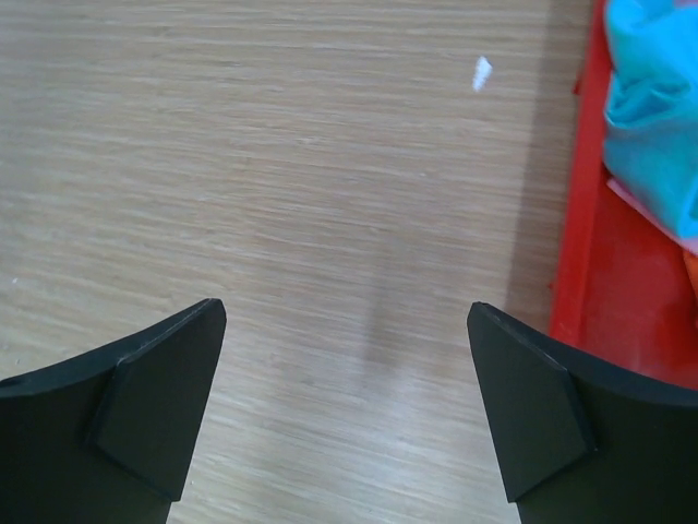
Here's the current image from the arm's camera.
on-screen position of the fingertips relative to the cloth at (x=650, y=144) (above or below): Below.
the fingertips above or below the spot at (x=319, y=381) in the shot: Above.
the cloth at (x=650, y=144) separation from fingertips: 220mm.
